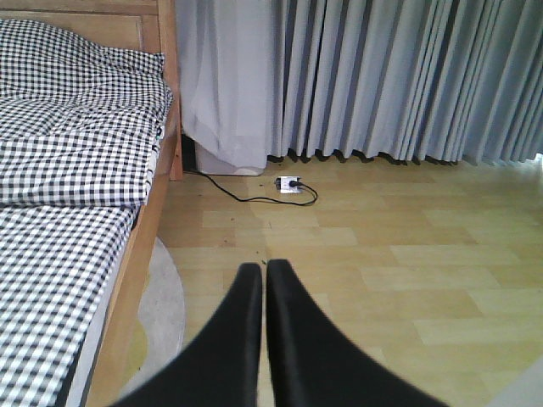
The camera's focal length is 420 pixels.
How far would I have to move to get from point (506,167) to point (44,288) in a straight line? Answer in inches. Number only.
94.9

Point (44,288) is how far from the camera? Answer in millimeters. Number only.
720

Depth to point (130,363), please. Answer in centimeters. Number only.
114.8

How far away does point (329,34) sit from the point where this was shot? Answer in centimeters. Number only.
195.5

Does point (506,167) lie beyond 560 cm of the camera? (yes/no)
No.

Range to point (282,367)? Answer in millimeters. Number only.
84

